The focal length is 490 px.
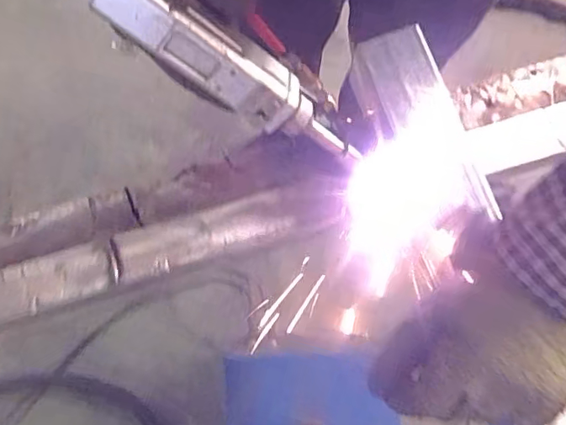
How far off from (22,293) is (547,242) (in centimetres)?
37.0

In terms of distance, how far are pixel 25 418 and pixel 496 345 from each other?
1.11 meters

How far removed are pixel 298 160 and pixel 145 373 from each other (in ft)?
2.78

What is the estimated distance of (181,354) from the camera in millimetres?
1094

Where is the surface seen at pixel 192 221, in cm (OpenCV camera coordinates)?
(-7.5, 1.0, 40.6)

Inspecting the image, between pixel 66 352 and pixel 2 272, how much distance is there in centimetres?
76.4

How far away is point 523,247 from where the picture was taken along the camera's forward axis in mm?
288

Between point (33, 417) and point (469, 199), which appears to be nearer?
point (469, 199)

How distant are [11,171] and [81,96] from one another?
0.828 feet

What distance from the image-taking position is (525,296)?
288 millimetres

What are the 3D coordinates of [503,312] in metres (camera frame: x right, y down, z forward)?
(0.130, 0.060, 0.288)

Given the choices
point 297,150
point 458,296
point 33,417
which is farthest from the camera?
point 33,417

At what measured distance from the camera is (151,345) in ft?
3.61

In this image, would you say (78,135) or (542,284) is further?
(78,135)

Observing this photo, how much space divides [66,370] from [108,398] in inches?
4.41

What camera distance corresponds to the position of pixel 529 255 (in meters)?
0.29

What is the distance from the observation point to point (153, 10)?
29.3cm

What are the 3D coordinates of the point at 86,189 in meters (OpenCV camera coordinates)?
(-0.479, -0.049, 1.205)

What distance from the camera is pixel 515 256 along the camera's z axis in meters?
0.29

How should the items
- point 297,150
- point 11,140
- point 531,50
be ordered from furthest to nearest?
point 531,50, point 11,140, point 297,150

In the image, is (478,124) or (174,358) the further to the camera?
(174,358)

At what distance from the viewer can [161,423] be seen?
1053 mm

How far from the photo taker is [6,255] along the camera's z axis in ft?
1.30
